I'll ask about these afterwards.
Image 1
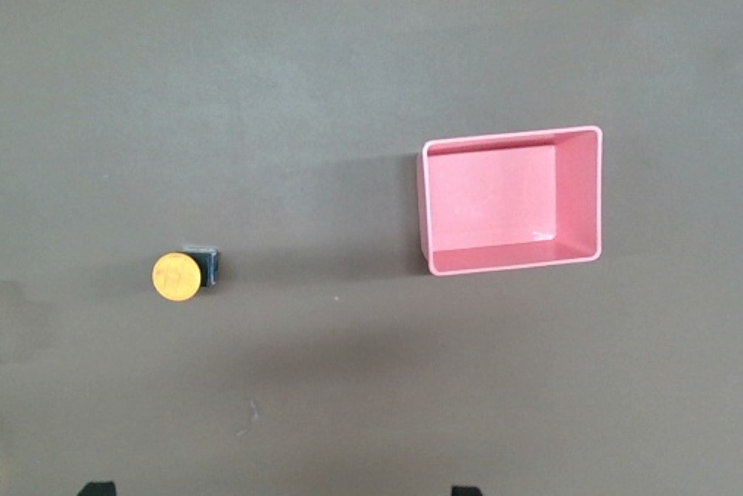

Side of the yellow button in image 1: left.
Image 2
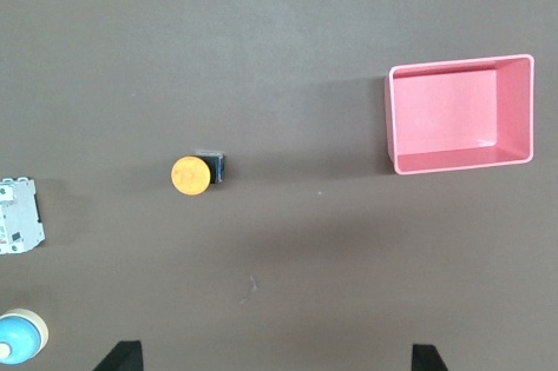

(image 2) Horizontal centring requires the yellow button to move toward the right.
